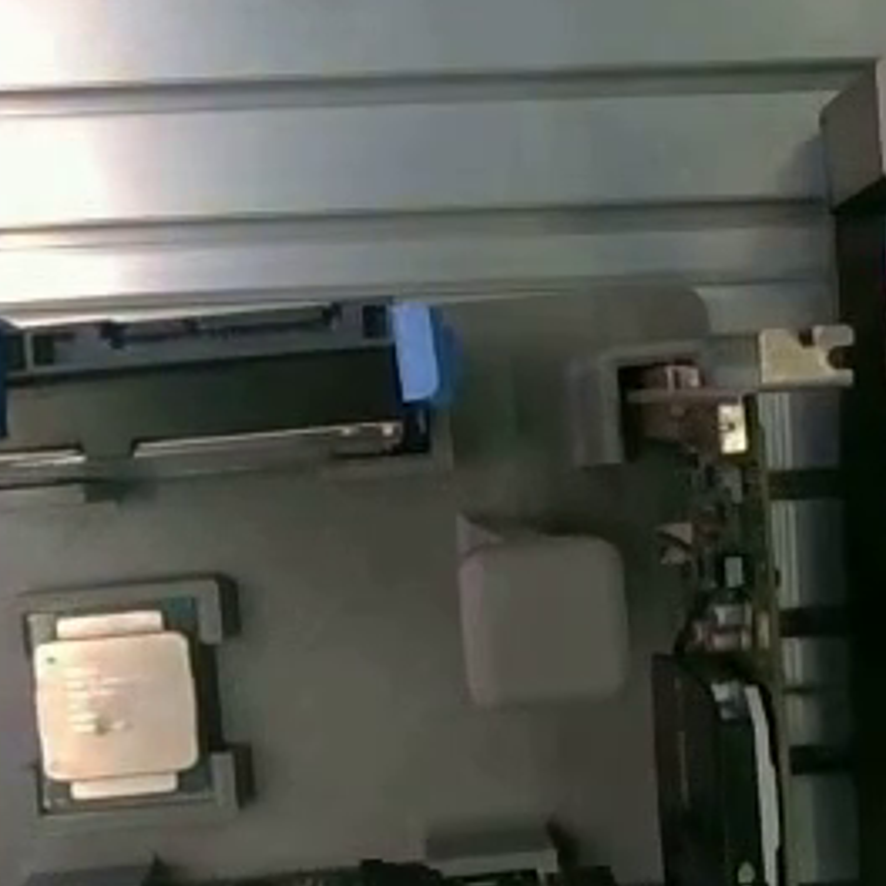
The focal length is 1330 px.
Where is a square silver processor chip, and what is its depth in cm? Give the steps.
Position in the image: (119, 693)
Edges: (37, 720), (197, 704)
Size in pixels = sqrt((197 - 37)^2 + (720 - 704)^2) = 161 px
Actual size: about 4.3 cm
Distance from the camera = focal length * actual size / size in pixels = 1330 * 4.3 / 161 = 35.5 cm
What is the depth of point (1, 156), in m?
0.38
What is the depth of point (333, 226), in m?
0.38
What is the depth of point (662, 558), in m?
0.34
